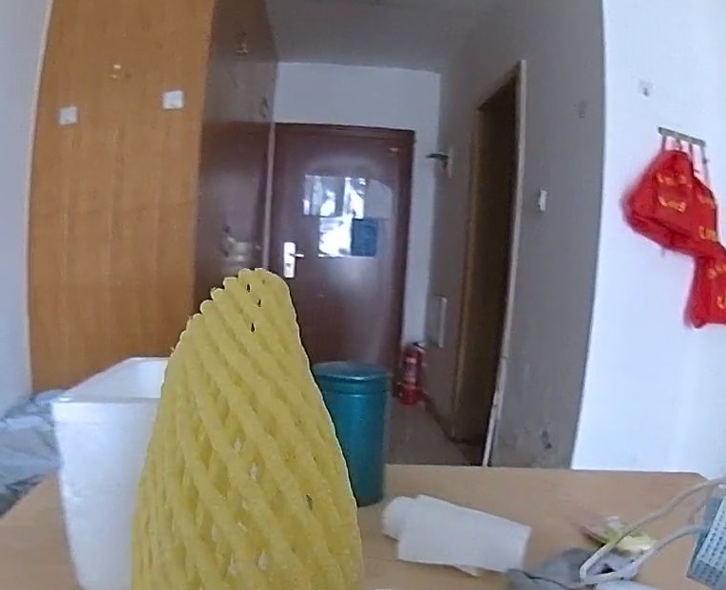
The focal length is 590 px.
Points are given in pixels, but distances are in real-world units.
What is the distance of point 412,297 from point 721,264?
2.81 meters

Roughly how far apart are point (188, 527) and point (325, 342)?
429.1cm

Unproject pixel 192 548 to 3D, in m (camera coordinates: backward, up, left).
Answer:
(-0.092, -0.043, 0.030)

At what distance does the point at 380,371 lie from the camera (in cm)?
63.6

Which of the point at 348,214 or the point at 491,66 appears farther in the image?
the point at 348,214

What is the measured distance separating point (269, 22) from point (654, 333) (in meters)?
2.79

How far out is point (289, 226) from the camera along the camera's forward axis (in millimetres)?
4306

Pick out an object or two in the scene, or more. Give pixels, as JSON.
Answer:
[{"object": "yellow foam net sleeve", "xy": [244, 501]}]

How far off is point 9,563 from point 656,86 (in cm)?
214.3

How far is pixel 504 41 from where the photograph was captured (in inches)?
111.23

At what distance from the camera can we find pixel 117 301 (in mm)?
1785

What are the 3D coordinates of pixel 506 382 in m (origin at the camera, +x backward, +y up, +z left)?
(-2.550, -0.374, -0.645)

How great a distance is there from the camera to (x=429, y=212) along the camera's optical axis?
14.387 feet

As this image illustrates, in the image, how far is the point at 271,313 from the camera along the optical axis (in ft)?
0.48

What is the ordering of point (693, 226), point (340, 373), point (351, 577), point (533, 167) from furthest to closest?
point (533, 167) > point (693, 226) > point (340, 373) > point (351, 577)

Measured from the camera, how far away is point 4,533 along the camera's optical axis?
0.47 metres

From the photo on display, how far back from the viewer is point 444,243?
394.1 centimetres

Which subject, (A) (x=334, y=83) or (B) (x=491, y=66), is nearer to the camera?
(B) (x=491, y=66)
